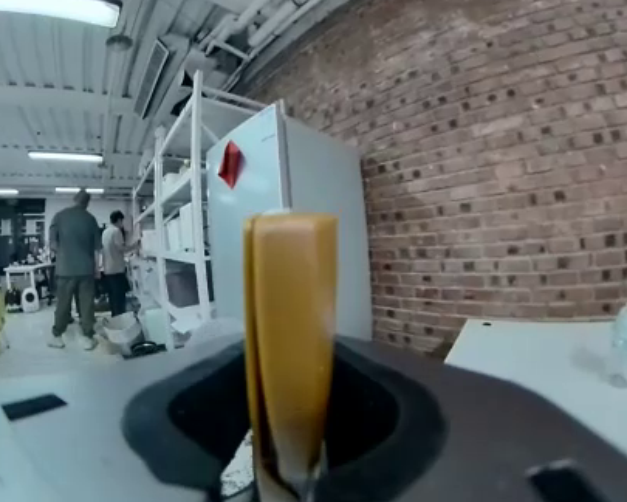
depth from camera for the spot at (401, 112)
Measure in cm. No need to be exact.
97
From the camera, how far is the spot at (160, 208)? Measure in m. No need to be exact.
1.65
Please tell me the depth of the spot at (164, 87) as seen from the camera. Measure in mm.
1692
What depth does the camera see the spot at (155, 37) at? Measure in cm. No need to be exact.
127
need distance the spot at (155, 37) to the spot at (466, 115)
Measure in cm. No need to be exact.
245
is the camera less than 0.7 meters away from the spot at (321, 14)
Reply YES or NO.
NO
